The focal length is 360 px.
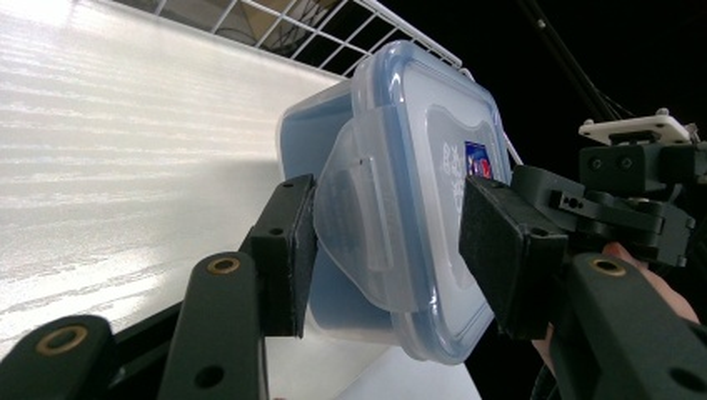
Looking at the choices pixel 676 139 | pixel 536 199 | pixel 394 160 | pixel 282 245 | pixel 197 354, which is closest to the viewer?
pixel 197 354

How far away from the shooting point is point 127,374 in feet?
0.184

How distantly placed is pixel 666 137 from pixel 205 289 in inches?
10.73

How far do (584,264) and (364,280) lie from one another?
0.193 ft

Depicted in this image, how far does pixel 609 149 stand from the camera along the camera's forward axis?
0.229 m

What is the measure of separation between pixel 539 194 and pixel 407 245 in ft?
0.317

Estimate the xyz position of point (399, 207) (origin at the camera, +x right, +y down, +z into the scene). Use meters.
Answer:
(0.012, 0.002, 0.099)

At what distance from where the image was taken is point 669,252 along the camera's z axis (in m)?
0.184

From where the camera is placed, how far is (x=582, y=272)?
0.061m

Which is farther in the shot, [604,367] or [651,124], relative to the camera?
[651,124]

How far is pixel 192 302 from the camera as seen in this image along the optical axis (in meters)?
0.058

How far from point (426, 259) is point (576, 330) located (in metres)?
0.043

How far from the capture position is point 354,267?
109mm

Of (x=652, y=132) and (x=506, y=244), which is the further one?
(x=652, y=132)

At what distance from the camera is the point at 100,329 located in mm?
53

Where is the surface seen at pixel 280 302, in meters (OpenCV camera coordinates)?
(-0.015, 0.022, 0.076)

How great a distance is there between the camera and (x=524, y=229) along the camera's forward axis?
7.0 cm

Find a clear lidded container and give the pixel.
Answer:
(417, 200)
